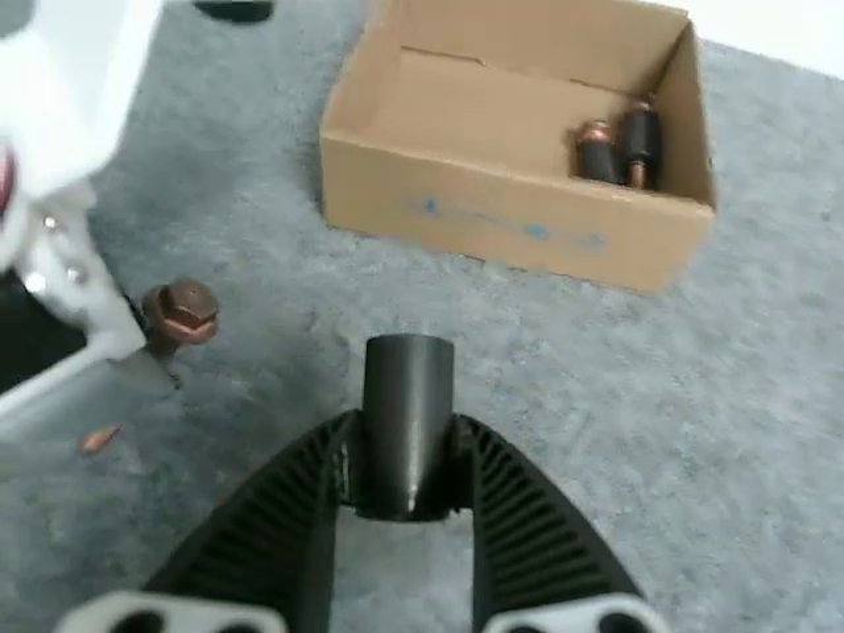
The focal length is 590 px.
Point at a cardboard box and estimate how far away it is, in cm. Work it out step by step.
Pixel: (501, 224)
Edges: (333, 87), (711, 160)
Apparent span = √((711 - 333)² + (160 - 87)²) = 385 px
True span ≈ 15.6 cm
Depth = focal length × true span / apparent span = 590 × 15.6 / 385 = 23.9 cm
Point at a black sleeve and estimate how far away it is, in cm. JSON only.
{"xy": [406, 397], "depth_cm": 11.4}
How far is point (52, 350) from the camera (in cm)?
11.0
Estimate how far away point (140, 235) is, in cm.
24.8
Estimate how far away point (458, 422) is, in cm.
12.0
